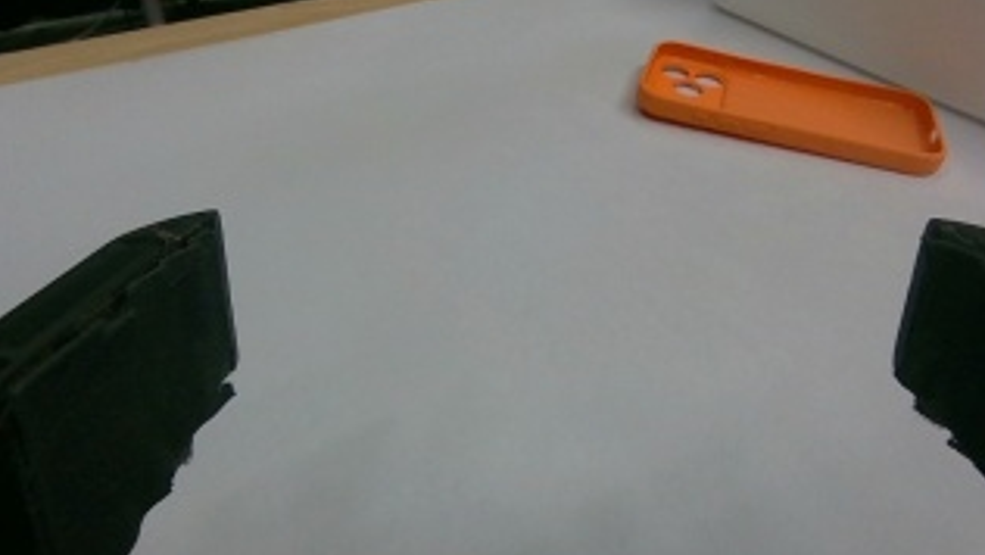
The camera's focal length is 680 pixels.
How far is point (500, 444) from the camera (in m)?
0.200
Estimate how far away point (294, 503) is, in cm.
18.3
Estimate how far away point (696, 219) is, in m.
0.291
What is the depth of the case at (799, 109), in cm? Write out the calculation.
Real size ≈ 15.7 cm
Edges: (639, 75), (946, 141)
Apparent size = √((946 − 639)² + (141 − 75)²) = 314 px
Depth = focal length × real size / apparent size = 680 × 15.7 / 314 = 34.0 cm
